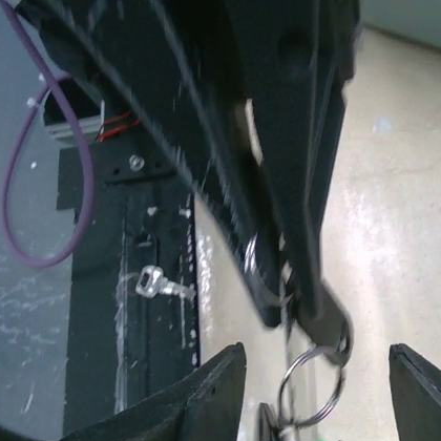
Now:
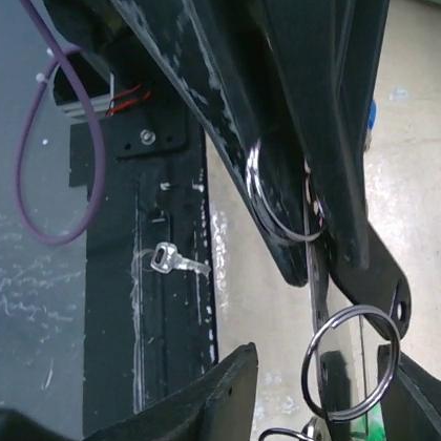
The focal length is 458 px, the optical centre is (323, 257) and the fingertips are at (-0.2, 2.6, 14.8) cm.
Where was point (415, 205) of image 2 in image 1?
[396, 233]
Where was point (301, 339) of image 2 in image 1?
[278, 370]
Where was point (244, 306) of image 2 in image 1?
[228, 330]
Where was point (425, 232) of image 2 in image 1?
[407, 259]
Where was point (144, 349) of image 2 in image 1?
[127, 372]
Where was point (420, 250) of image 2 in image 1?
[401, 277]
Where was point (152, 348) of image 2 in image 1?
[135, 371]
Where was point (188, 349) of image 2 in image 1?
[171, 372]
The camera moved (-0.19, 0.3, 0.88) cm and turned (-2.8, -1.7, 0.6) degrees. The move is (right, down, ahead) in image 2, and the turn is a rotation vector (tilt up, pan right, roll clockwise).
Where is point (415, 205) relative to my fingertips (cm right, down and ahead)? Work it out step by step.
Same point in image 1: (396, 233)
Lens distortion: small
Corrected for the turn = (396, 233) rotated by (2.8, 1.7, -0.6) degrees = (410, 209)
Disparity in x = 410 - 415 = -5 px, too small to triangulate
Depth ≈ 37.5 cm
Right of the camera = (x - centre x) × depth / focal length = (415 - 323) × 37.5 / 458 = 7.5 cm
Down from the camera = (y - centre y) × depth / focal length = (205 - 257) × 37.5 / 458 = -4.3 cm
From the fingertips = (right, down, depth) - fingertips = (7.5, -4.3, 37.5) - (-0.2, 2.6, 14.8) = (7.7, -6.9, 22.7) cm
Between the fingers? no
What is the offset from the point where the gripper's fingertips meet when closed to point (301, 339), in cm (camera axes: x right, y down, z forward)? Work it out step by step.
Same point in image 1: (278, 370)
Lens distortion: small
Corrected for the turn = (278, 370) rotated by (2.8, 1.7, -0.6) degrees = (293, 347)
Disparity in x = 293 - 301 = -8 px, too small to triangulate
Depth ≈ 36.1 cm
Right of the camera = (x - centre x) × depth / focal length = (301 - 323) × 36.1 / 458 = -1.7 cm
Down from the camera = (y - centre y) × depth / focal length = (339 - 257) × 36.1 / 458 = 6.5 cm
From the fingertips = (right, down, depth) - fingertips = (-1.7, 6.5, 36.1) - (-0.2, 2.6, 14.8) = (-1.5, 3.9, 21.3) cm
Between the fingers? no
